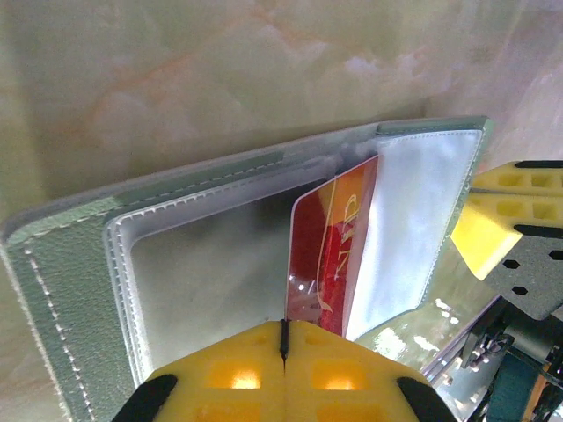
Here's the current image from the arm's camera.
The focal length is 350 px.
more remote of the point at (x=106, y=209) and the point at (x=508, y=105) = point at (x=508, y=105)
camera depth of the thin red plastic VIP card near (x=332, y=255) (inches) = 4
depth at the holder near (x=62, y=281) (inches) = 3
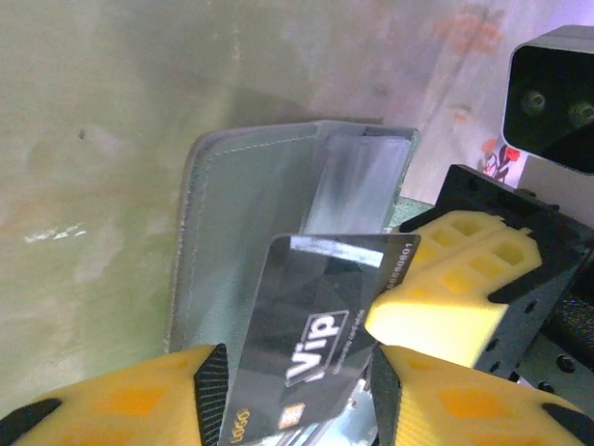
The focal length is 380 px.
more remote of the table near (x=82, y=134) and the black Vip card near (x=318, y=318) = black Vip card
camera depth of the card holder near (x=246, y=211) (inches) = 5
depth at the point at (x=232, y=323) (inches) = 5
